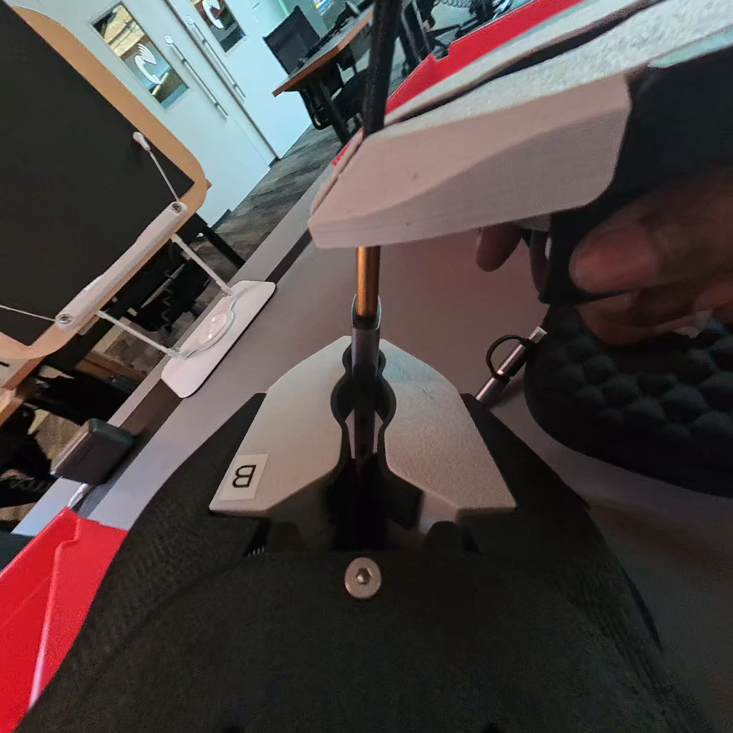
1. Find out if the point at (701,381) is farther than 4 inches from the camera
yep
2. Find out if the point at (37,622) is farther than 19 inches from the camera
nope
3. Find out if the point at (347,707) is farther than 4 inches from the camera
nope
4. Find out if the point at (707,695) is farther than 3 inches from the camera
yep
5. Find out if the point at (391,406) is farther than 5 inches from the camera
nope
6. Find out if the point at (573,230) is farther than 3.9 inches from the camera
nope
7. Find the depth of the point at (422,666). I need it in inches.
about 1.6 inches
